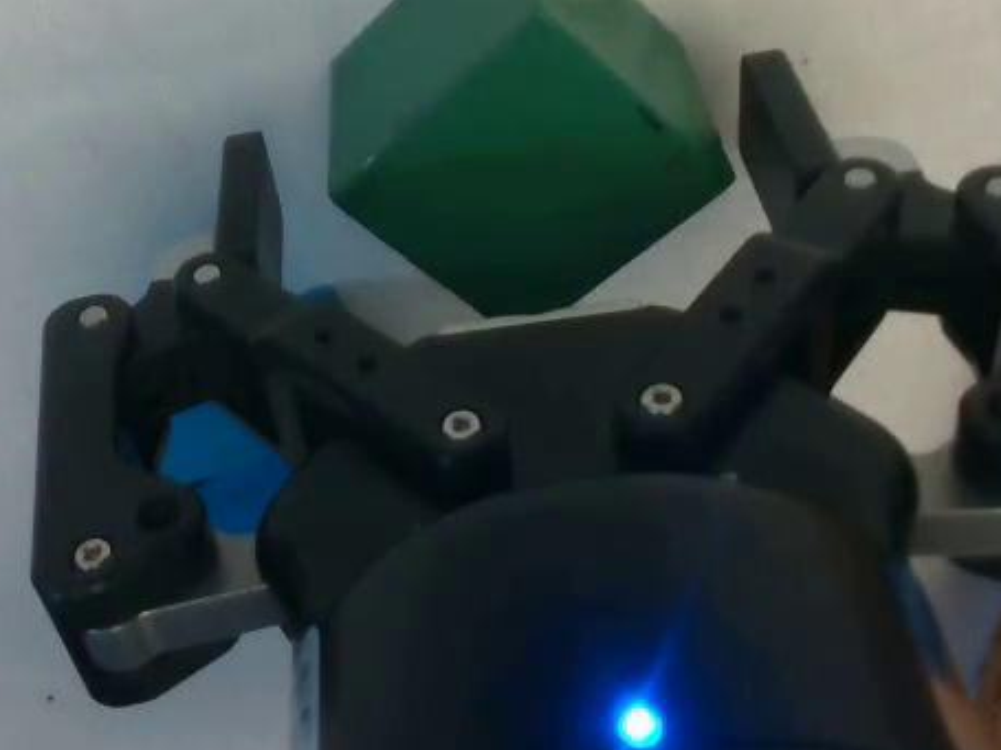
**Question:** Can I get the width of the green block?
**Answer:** 0.067m

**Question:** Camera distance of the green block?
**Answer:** 0.221m

